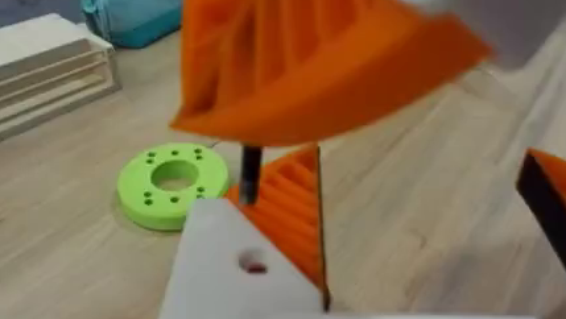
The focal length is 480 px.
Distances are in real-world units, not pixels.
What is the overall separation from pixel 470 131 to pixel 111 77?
1.248ft

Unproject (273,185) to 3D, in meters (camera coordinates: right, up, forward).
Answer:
(-0.002, -0.007, 0.128)

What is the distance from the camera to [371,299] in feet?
1.090

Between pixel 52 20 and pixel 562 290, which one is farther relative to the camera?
pixel 52 20

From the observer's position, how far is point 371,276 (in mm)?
348

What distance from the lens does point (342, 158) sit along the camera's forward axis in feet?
1.473

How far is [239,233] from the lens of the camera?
4.40 inches

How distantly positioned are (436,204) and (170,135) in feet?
0.838

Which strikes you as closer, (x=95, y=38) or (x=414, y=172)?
(x=414, y=172)

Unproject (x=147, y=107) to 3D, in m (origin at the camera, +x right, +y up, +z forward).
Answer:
(-0.140, 0.054, 0.504)

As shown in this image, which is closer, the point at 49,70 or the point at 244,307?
the point at 244,307

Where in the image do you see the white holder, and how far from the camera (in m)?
(220, 298), 0.098 m

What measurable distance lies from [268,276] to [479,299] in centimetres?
28.2

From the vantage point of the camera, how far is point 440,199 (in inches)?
16.16

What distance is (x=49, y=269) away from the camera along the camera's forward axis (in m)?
0.345

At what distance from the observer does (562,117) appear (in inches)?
20.34

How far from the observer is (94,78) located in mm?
515

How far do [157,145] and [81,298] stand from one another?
16.6 centimetres

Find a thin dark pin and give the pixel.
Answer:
[250,161]

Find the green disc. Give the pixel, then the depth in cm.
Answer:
[172, 183], 41.1 cm
